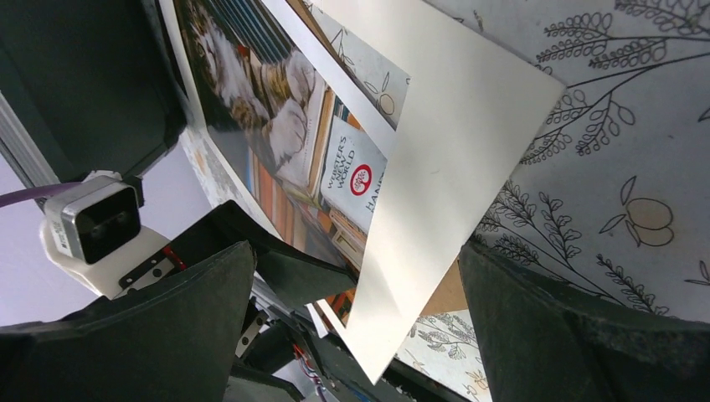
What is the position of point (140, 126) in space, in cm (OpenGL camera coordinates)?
(-27.1, 9.7, -44.6)

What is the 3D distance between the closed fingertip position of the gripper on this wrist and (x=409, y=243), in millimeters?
43

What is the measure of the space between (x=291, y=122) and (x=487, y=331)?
6.98 inches

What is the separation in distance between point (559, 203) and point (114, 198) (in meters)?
0.241

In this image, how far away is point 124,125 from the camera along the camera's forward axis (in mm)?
420

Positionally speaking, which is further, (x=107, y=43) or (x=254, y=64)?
(x=107, y=43)

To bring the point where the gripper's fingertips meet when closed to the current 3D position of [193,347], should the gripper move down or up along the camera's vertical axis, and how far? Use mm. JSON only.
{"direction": "down", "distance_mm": 20}

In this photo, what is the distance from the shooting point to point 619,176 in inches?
3.58

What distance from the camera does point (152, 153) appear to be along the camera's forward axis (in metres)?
0.463

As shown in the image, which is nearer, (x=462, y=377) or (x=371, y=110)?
(x=371, y=110)

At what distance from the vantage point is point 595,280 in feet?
0.355

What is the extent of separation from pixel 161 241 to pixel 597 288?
0.258 meters

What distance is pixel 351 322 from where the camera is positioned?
1.020 ft

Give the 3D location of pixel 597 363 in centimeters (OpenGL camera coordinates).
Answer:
(4.3, -2.8, -6.4)

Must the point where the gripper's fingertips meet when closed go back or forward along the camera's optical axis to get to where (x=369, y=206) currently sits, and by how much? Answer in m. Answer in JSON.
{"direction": "forward", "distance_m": 0.051}

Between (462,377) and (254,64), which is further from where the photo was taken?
(254,64)

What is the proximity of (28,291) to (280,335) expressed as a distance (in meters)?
0.495

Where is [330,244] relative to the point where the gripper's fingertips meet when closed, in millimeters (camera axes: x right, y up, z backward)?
(-21, -12, -127)

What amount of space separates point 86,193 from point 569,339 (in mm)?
253

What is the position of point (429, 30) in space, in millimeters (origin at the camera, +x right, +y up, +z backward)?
(24, 58, -120)

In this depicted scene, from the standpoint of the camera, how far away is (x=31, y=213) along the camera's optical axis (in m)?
0.658

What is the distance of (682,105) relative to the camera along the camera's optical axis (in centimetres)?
7.5

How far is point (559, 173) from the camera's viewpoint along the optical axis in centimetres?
10.4

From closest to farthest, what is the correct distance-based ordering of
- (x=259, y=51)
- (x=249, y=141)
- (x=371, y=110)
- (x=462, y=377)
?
(x=371, y=110)
(x=462, y=377)
(x=259, y=51)
(x=249, y=141)

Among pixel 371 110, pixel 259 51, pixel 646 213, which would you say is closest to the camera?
pixel 646 213

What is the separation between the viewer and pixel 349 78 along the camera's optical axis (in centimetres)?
16.5

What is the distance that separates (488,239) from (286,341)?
18.74 inches
